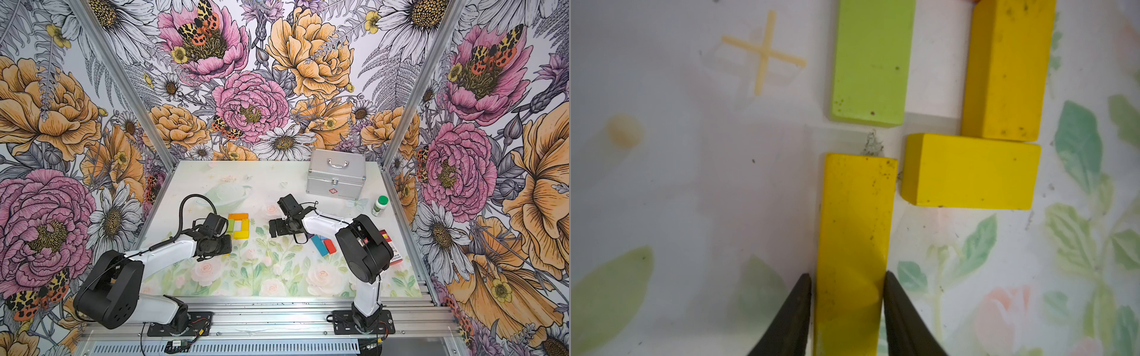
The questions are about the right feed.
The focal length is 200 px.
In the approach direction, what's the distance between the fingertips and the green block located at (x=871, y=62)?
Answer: 1.0 in
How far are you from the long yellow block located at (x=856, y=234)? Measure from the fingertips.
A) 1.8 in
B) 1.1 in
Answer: B
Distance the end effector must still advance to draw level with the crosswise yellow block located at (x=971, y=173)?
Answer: 0.7 in
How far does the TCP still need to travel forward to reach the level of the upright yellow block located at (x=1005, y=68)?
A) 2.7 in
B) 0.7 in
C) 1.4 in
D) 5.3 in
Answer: C
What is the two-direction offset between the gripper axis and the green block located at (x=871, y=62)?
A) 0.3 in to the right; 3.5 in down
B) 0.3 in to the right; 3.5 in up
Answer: B
